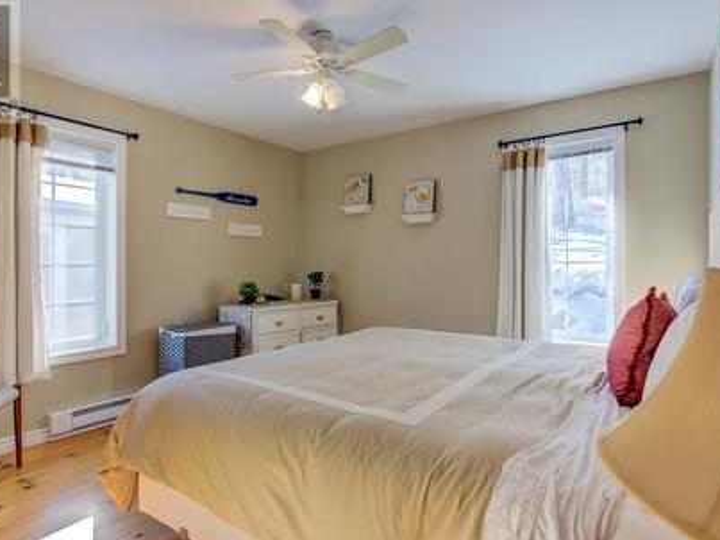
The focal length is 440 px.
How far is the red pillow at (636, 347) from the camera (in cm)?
144.3
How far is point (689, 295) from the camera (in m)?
1.56
